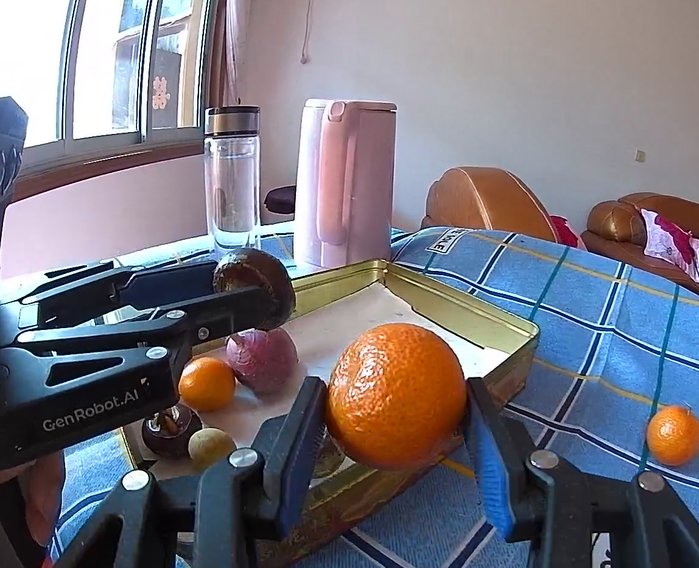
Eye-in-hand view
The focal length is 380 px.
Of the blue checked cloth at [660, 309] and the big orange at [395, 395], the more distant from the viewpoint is the blue checked cloth.
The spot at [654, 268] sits 1.60 metres from the camera.
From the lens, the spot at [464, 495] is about 0.18 metres away.
